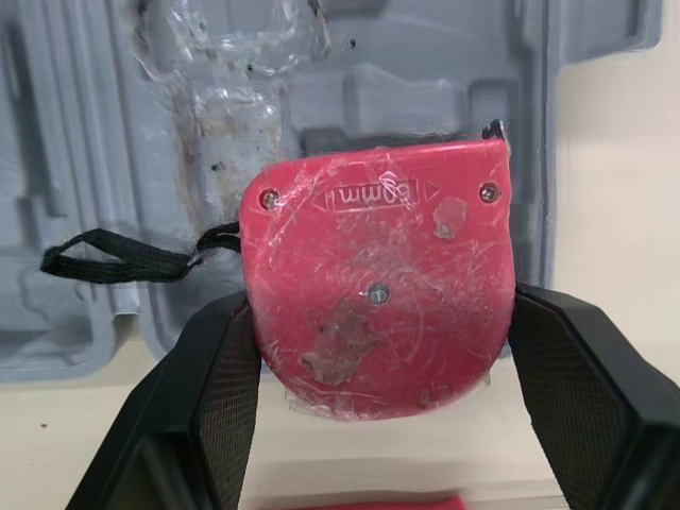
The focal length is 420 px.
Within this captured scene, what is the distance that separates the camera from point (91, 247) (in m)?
0.114

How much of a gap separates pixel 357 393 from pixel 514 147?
7.7 cm

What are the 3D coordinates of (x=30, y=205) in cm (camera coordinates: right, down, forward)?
(-8.6, -1.5, 11.4)

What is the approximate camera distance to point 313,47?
111 mm

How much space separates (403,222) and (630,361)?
0.045 m

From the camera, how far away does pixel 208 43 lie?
0.365 feet

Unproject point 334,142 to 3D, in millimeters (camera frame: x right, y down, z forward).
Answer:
(-2, -32, 114)

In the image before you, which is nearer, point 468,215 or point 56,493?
point 468,215

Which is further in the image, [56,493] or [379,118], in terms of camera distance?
[56,493]

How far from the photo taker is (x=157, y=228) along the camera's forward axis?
11.9 cm

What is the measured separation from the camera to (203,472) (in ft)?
0.199

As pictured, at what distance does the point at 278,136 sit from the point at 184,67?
3.1cm

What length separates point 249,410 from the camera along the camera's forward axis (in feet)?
0.281

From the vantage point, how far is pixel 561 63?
104mm

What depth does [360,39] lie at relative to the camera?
0.110m

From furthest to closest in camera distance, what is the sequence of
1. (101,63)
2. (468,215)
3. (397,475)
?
(397,475)
(101,63)
(468,215)

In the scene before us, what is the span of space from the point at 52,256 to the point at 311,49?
0.296ft

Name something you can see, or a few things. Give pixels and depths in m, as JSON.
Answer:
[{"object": "red tape measure", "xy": [376, 308], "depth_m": 0.086}]
